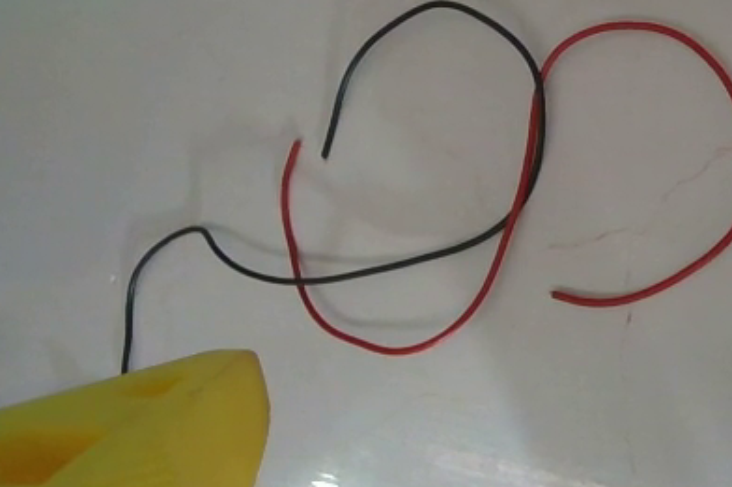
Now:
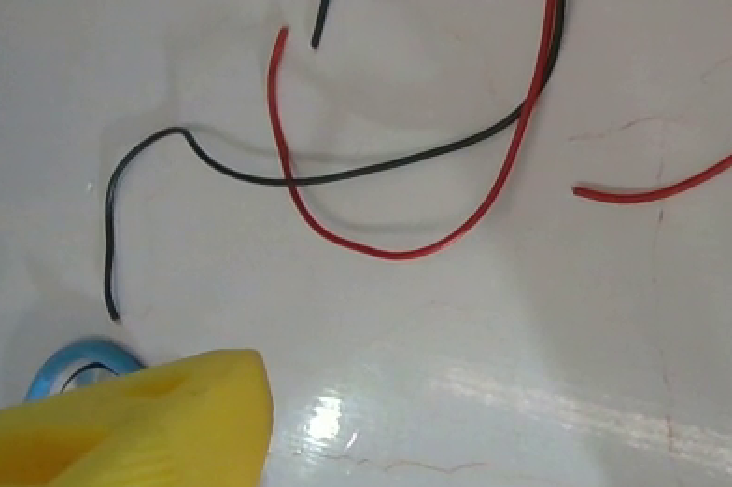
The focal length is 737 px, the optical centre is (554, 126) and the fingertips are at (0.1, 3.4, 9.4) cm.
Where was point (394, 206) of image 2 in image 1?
[392, 304]
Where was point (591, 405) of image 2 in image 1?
out of view
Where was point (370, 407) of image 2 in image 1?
out of view
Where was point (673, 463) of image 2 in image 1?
out of view
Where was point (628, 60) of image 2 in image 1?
[599, 179]
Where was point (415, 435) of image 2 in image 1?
out of view
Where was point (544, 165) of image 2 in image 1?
[526, 270]
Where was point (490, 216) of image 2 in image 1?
[478, 315]
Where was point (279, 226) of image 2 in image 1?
[287, 321]
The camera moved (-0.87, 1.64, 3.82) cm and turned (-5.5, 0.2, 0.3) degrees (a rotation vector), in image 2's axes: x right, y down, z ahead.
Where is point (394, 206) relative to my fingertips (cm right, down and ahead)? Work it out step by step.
Same point in image 1: (392, 304)
Lens distortion: small
Corrected for the turn = (392, 304) rotated by (5.5, -0.2, -0.3) degrees = (393, 232)
Shift in y = 232 - 206 = 26 px
Pixels from centre = 232 - 126 = 106 px
Depth = (focal length * move down - pixels from centre * move ahead) / shift = (737 * 1.64 - 106 * 3.82) / 26 = (1208.68 - 404.92) / 26 = 803.76 / 26 = 30.9 cm
Right of the camera = (x - centre x) * depth / focal length = (394 - 554) * 30.9 / 737 = -6.7 cm
Down from the camera = (y - centre y) * depth / focal length = (206 - 126) * 30.9 / 737 = 3.4 cm
From the fingertips = (right, down, depth) - fingertips = (-6.7, 3.4, 30.9) - (0.1, 3.4, 9.4) = (-6.8, 0.0, 21.5) cm
Between the fingers? no
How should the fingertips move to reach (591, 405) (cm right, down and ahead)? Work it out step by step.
Same point in image 1: out of view, so can't triangulate
Depth by eye: about 26.9 cm
Right of the camera = (x - centre x) * depth / focal length = (591 - 554) * 26.9 / 737 = 1.4 cm
Down from the camera = (y - centre y) * depth / focal length = (405 - 126) * 26.9 / 737 = 10.2 cm
From the fingertips = (right, down, depth) - fingertips = (1.4, 10.2, 26.9) - (0.1, 3.4, 9.4) = (1.3, 6.8, 17.5) cm
Between the fingers? no
